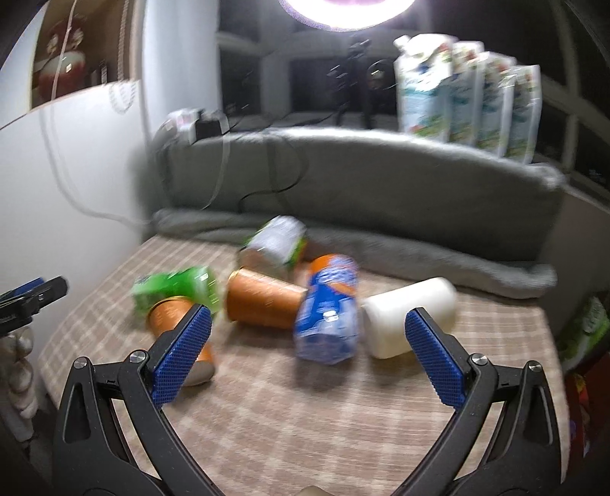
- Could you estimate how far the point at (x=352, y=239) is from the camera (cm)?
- 37 centimetres
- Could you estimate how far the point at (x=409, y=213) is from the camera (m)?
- 0.34 metres
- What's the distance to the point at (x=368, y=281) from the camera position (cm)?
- 35 centimetres
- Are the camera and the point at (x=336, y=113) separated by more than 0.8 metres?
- No
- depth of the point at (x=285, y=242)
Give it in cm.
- 32 centimetres
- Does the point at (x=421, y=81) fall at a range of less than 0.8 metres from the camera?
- Yes
